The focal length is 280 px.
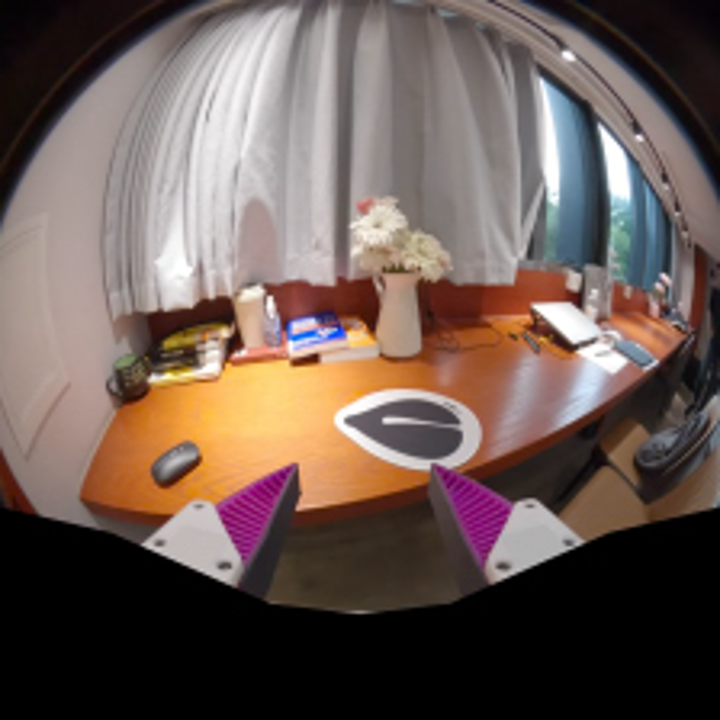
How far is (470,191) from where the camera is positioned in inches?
25.10

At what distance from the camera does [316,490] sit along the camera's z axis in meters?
0.371

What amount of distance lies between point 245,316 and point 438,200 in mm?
625

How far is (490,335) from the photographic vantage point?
84.2 cm

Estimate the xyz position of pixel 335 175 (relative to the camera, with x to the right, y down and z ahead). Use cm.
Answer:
(-5.9, -43.6, 56.2)

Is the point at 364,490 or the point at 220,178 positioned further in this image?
the point at 220,178

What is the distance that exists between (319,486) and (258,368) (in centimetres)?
39.7

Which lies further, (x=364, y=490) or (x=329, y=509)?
(x=364, y=490)

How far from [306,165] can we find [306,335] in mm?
471

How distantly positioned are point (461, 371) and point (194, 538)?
66.3cm

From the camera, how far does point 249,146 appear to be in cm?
46.0

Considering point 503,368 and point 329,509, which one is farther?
point 503,368

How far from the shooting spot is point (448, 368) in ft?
2.205

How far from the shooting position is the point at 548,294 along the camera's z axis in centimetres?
103.3

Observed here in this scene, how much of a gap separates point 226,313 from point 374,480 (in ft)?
2.170

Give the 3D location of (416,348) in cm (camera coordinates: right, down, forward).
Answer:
(14.5, -2.7, 72.6)

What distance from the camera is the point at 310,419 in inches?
20.15

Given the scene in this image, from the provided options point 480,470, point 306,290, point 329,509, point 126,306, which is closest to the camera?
point 329,509

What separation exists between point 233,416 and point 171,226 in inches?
17.88

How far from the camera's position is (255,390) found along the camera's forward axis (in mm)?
593

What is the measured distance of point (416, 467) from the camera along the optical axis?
0.406m

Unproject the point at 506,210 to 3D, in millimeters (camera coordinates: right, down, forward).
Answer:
(454, -463, 699)

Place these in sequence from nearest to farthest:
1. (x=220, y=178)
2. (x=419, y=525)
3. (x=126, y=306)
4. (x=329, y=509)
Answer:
(x=329, y=509) < (x=220, y=178) < (x=126, y=306) < (x=419, y=525)
